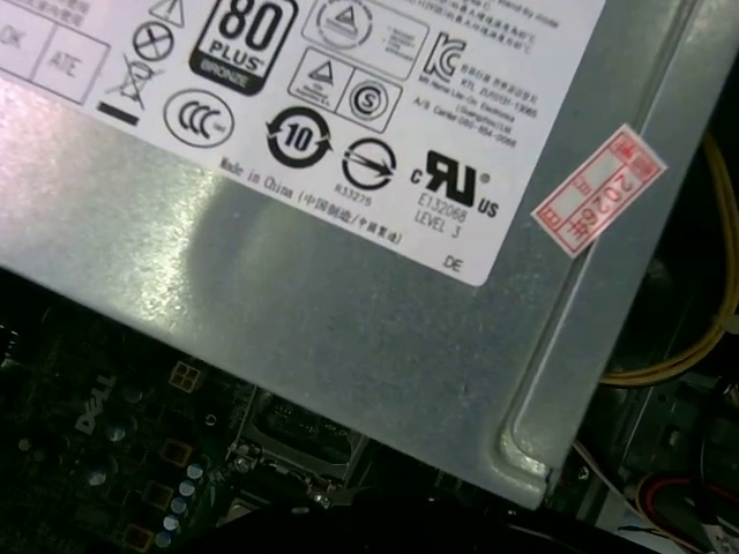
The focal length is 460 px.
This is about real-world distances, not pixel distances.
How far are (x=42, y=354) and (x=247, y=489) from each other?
0.337ft

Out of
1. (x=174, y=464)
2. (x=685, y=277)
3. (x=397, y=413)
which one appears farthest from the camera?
(x=685, y=277)

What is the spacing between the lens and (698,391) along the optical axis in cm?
19.9

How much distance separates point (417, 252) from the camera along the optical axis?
0.165 ft

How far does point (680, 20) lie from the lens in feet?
0.170

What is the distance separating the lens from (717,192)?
0.386ft

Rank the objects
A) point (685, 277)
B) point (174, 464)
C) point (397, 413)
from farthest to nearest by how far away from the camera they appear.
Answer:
1. point (685, 277)
2. point (174, 464)
3. point (397, 413)

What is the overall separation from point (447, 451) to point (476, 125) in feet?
0.119

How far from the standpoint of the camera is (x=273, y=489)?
18.7cm

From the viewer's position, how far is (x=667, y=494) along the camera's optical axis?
0.169 meters

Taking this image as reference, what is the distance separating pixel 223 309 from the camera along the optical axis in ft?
0.163

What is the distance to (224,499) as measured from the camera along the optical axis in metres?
0.186

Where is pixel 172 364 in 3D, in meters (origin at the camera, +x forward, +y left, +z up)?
(0.190, 0.083, -0.034)

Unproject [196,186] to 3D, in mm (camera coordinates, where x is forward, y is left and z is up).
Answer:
(50, 19, 11)

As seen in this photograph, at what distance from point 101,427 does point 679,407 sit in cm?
24.8

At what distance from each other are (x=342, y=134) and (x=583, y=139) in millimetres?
27

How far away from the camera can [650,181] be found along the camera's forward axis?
51 mm

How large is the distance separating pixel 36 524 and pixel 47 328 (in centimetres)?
8.1

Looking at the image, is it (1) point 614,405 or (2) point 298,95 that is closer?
(2) point 298,95

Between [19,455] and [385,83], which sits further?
[19,455]

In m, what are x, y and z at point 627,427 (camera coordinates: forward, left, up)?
(0.200, -0.114, -0.064)

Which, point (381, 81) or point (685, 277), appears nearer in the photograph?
point (381, 81)

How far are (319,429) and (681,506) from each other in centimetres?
14.1
